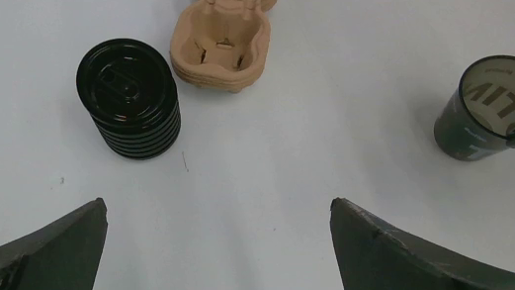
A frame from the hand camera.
**If the brown cardboard cup carrier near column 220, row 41 is dragged toward the taller black cup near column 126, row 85, which side of the brown cardboard cup carrier trails, right or left?**
right

**Would panning the wrist camera slightly left bring the taller black cup nearer the image centre?**
yes

**In top-left-origin pixel coordinates, is the y of the brown cardboard cup carrier minus the y of the taller black cup positive or negative?**
negative

